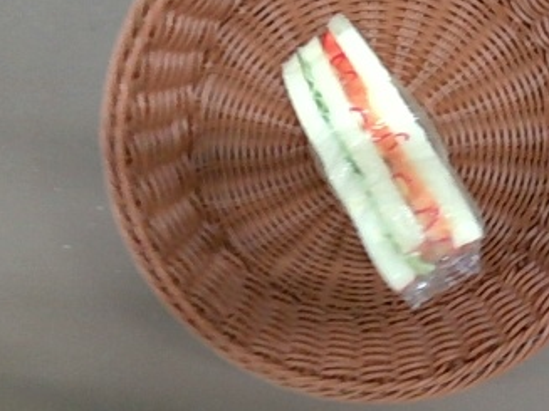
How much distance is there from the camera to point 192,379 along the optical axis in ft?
1.50

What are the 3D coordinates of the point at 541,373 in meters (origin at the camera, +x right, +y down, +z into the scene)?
(0.181, 0.114, 0.422)

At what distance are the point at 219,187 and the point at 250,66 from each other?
75 mm

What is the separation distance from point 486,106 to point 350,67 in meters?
0.09

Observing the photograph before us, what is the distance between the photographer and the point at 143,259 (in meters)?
0.38

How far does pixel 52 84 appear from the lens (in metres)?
0.41

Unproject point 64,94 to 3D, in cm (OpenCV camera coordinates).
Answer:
(-12.6, -6.7, 41.4)

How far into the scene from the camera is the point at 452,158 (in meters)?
0.37

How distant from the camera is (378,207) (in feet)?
0.96

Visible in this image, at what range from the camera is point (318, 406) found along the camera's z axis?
449 mm

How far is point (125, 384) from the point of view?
1.519 feet

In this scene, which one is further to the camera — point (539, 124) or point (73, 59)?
point (73, 59)

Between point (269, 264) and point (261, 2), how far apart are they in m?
0.15

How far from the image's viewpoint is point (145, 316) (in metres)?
0.45

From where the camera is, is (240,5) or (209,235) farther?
(209,235)

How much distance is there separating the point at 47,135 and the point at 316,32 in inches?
7.10

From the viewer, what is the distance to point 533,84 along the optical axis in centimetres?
35.9

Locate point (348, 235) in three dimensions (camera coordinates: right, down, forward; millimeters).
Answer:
(46, 19, 397)

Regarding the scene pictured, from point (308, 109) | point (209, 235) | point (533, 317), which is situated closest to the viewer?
point (308, 109)

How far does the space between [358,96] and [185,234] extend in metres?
0.14

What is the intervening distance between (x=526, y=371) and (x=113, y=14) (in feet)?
1.14

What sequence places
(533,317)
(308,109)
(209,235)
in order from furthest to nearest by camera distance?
(209,235) > (533,317) > (308,109)
